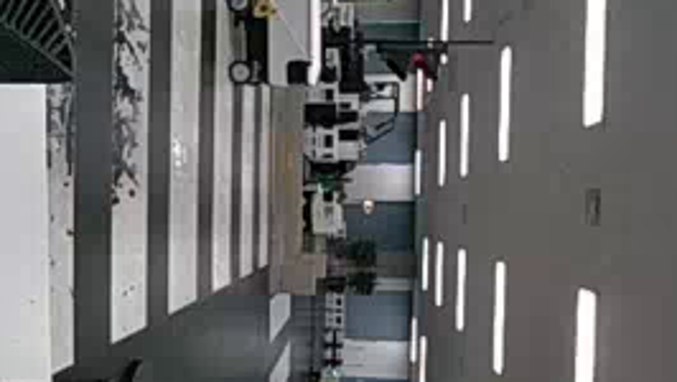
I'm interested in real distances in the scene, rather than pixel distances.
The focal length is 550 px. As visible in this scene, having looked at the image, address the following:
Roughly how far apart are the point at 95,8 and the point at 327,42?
22.633 feet

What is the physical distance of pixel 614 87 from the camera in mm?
3826

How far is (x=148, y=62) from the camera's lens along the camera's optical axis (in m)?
2.77

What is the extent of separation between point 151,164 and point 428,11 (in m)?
11.14

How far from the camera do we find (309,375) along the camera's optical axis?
39.877 feet

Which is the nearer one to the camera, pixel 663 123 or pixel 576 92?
pixel 663 123

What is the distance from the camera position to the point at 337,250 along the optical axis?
14.56 m

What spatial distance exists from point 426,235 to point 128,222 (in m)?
10.83

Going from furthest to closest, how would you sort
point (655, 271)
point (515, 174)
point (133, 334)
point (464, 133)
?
point (464, 133)
point (515, 174)
point (655, 271)
point (133, 334)

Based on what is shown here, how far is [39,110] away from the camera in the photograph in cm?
55.3

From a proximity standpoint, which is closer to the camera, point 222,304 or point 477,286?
point 222,304

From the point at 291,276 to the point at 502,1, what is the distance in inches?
158.83

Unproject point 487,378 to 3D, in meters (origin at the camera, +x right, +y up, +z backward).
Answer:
(1.802, -2.300, -6.804)

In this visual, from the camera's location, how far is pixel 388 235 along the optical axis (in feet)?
47.65

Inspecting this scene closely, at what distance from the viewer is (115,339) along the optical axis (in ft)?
7.74

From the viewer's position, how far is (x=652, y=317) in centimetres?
316.3

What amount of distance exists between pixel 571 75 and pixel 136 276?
3660 mm

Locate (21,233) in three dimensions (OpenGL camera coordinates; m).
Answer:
(-0.315, -0.041, -0.517)

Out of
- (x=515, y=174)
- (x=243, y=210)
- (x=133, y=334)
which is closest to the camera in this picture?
(x=133, y=334)

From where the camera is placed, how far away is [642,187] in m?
3.39

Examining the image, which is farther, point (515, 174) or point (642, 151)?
point (515, 174)

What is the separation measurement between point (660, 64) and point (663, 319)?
1.40 metres

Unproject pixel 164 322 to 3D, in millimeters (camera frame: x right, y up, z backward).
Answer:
(-983, -738, -2985)
